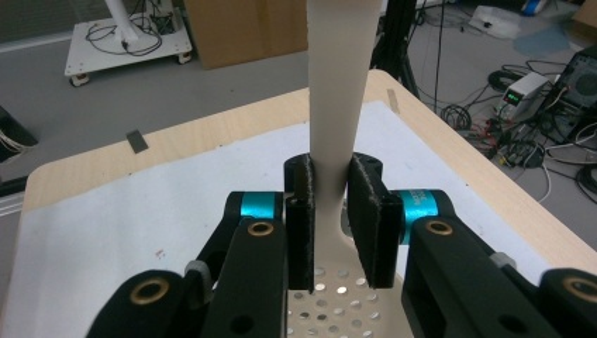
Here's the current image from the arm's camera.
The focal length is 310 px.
- the spot at [179, 135] camera range: 18.7 in
- the spot at [549, 88] camera range: 53.3 in
- the spot at [244, 61] camera range: 71.4 in
- the spot at [455, 140] camera range: 17.9 in
- the spot at [185, 211] camera range: 14.2 in
- the spot at [427, 127] camera range: 18.7 in
- sensor-to-spot at [248, 37] distance: 68.0 in
